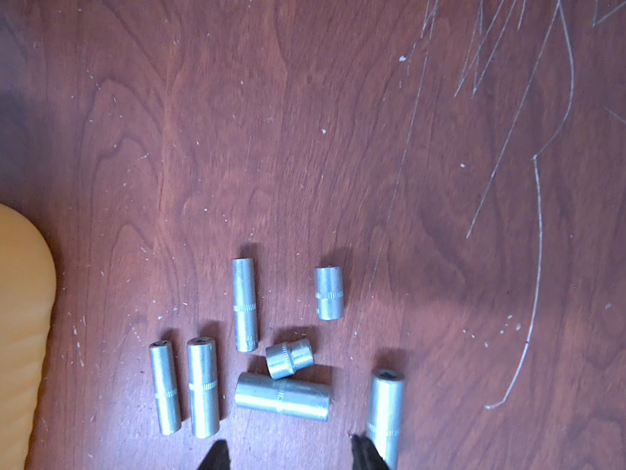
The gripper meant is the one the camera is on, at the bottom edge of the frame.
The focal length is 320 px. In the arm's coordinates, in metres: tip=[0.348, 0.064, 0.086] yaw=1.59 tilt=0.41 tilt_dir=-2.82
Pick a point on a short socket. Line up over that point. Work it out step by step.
Short socket: pixel (289, 358)
Spot straight below the gripper: (318, 370)
Offset right in the picture ≈ -0.013 m
Offset up in the picture ≈ 0.009 m
Picture right, in the arm's axes = (cos(yaw), sin(yaw)) = (cos(1.59), sin(1.59)) = (-0.019, 1.000)
Picture up, in the arm's axes = (-sin(yaw), cos(yaw)) = (-1.000, -0.019)
Move = offset right * picture right + offset up * picture up = -0.013 * (-0.019, 1.000) + 0.009 * (-1.000, -0.019) = (-0.009, -0.013) m
Goal = tip + move = (0.348, 0.064) + (-0.009, -0.013) = (0.339, 0.051) m
Distance to move = sqrt((-0.009)^2 + (-0.013)^2) = 0.016 m
Lined up before moving (within 0.02 m)? 0.016 < 0.02, so yes
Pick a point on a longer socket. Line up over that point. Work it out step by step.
Longer socket: pixel (242, 266)
Spot straight below the gripper: (318, 370)
Offset right in the picture ≈ -0.038 m
Offset up in the picture ≈ 0.051 m
Picture right, in the arm's axes = (cos(yaw), sin(yaw)) = (cos(1.59), sin(1.59)) = (-0.019, 1.000)
Picture up, in the arm's axes = (-sin(yaw), cos(yaw)) = (-1.000, -0.019)
Move = offset right * picture right + offset up * picture up = -0.038 * (-0.019, 1.000) + 0.051 * (-1.000, -0.019) = (-0.050, -0.039) m
Goal = tip + move = (0.348, 0.064) + (-0.050, -0.039) = (0.298, 0.025) m
Distance to move = sqrt((-0.050)^2 + (-0.039)^2) = 0.063 m
Lined up before moving (within 0.02 m)? 0.063 >= 0.02, so no
